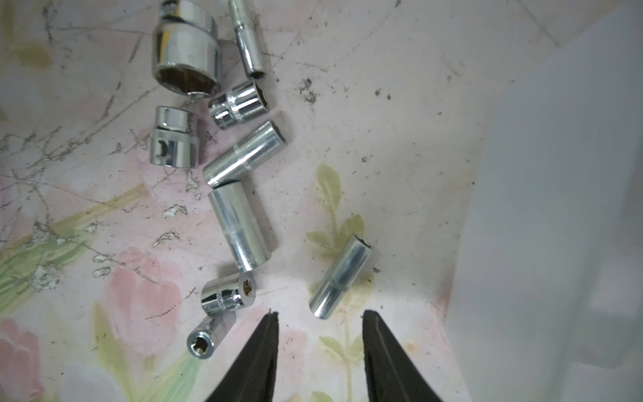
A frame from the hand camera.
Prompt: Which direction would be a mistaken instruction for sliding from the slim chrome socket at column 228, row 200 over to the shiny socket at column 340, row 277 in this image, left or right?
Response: left

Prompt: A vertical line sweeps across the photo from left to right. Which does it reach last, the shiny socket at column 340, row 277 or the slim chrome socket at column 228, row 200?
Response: the shiny socket

